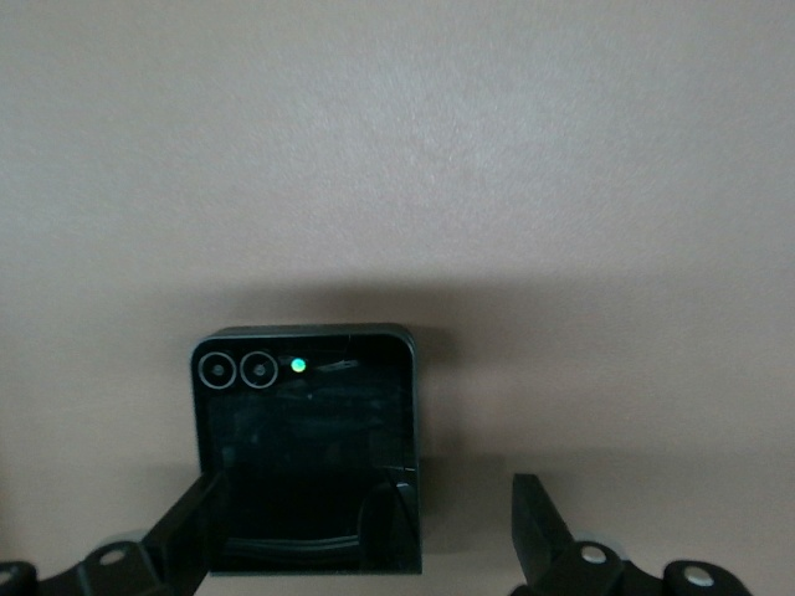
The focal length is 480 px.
### Figure out if the end effector must move up or down in its own image frame to point at the small squarish black phone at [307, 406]. Tell me briefly.
Should be up.

### How far is the small squarish black phone from where the picture was taken? A rough figure will do. Tell me briefly.
0.14m.

